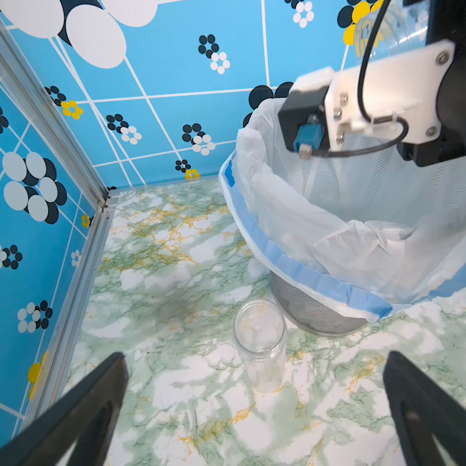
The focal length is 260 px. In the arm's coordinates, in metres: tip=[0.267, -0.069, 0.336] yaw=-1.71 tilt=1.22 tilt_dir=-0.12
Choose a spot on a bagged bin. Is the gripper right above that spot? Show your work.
Bagged bin: at (374, 232)
Where the gripper would land: (263, 444)
Offset right in the picture ≈ 0.089 m
Offset up in the picture ≈ 0.095 m
Picture right, in the arm's axes = (cos(yaw), sin(yaw)) = (cos(-1.71), sin(-1.71)) = (-0.139, -0.990)
Picture up, in the arm's axes = (-sin(yaw), cos(yaw)) = (0.990, -0.139)
Move = offset right × picture right + offset up × picture up = 0.089 × (-0.139, -0.990) + 0.095 × (0.990, -0.139) = (0.082, -0.101) m
Goal = tip + move = (0.267, -0.069) + (0.082, -0.101) = (0.349, -0.170) m
Length of the move = √(0.082² + (-0.101)²) = 0.130 m
Lined up (within 0.02 m)? 0.130 ≥ 0.02, so no
